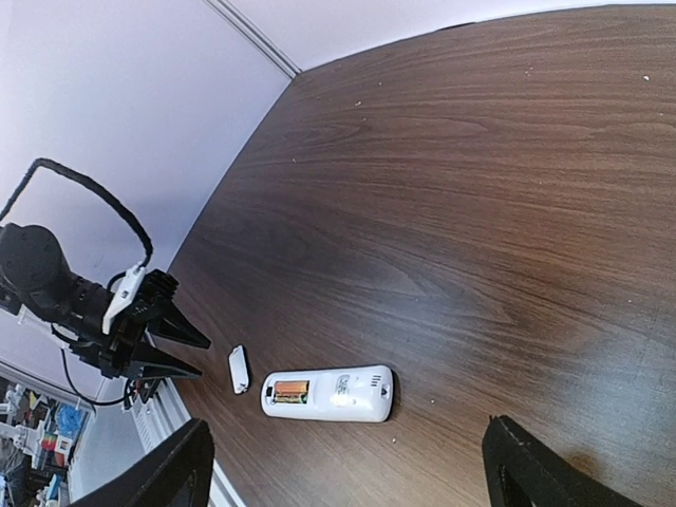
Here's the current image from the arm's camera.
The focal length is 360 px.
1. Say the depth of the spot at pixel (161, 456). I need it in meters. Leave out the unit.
0.069
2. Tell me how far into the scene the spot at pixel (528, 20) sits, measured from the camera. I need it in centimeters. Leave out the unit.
38.0
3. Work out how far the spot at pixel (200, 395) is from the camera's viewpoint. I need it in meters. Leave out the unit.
0.430
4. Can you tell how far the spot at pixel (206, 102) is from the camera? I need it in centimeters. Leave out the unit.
77.3
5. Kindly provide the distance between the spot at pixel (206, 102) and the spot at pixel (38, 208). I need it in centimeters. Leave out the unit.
46.3
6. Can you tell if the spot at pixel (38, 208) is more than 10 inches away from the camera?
Yes.
